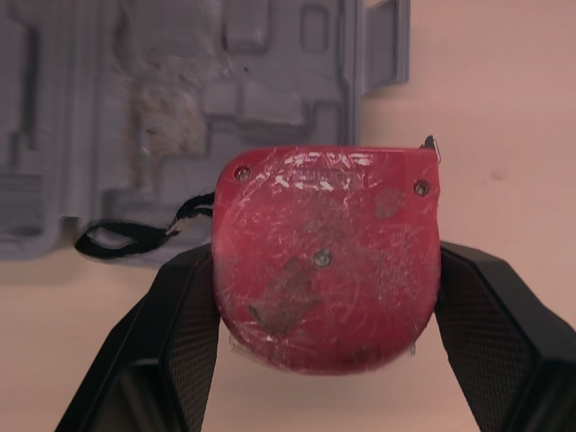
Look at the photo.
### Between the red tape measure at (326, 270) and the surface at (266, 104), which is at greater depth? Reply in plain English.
I think the surface at (266, 104).

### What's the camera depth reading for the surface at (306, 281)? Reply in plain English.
Maybe 8 cm.

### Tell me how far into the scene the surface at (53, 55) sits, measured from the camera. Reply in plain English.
Approximately 15 cm.

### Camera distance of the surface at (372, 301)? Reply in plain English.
I'd estimate 8 cm.

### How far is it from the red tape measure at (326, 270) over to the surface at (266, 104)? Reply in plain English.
10 cm

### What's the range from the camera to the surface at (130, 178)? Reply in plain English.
I'd say 15 cm.

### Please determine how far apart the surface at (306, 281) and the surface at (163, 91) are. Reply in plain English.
I get 12 cm.

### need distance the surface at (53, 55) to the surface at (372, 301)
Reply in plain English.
Roughly 16 cm.

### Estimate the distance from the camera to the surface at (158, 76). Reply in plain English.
About 16 cm from the camera.

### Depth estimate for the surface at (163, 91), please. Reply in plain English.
It's about 16 cm away.

